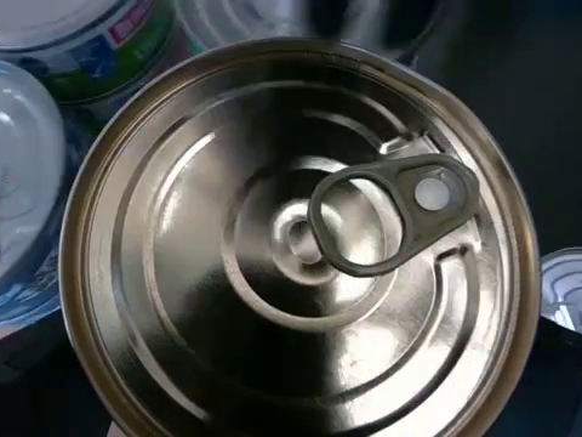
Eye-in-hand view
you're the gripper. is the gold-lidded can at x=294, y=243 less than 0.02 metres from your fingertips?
No
